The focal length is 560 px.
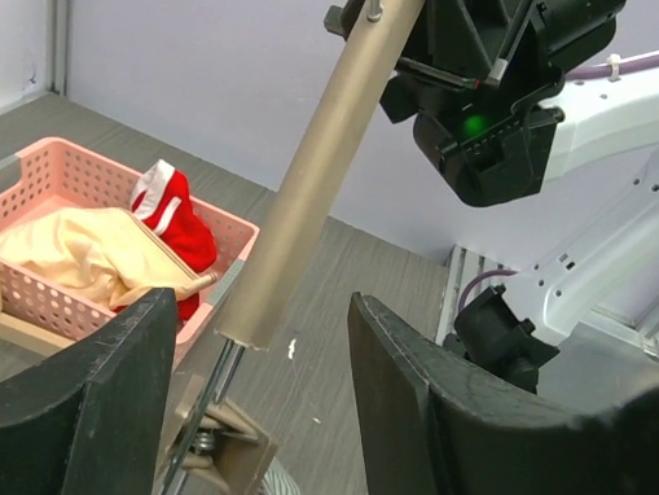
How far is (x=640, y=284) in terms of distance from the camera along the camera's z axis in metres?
0.836

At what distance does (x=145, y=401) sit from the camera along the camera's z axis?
0.344ft

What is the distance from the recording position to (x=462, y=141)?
35.5 cm

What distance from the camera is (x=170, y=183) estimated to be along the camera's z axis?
2.046 feet

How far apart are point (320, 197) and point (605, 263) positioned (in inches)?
17.01

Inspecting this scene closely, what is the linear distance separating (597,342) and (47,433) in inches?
34.25

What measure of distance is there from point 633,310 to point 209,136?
0.695m

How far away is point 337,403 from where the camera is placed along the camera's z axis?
23.35 inches

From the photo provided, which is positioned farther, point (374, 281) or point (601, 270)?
point (374, 281)

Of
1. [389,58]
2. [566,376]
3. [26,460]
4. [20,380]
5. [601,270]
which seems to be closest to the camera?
[26,460]

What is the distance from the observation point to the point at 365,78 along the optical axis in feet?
0.488

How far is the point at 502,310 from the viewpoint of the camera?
0.552m

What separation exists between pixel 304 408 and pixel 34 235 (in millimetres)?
322

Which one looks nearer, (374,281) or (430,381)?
(430,381)

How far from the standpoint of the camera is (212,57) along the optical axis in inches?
33.03

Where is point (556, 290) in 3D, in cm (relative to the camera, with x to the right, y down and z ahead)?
(20.0, 3.8, 52.3)

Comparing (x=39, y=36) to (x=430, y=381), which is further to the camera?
(x=39, y=36)

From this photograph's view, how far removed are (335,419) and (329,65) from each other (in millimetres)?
489

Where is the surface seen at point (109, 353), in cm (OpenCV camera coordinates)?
(-3.8, 1.8, 9.3)

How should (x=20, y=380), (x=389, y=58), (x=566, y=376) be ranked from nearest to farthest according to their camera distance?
(x=20, y=380) → (x=389, y=58) → (x=566, y=376)

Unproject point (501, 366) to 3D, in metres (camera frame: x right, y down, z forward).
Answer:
(0.159, 0.110, 0.544)

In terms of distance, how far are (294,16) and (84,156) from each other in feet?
1.152

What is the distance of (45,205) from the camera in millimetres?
669
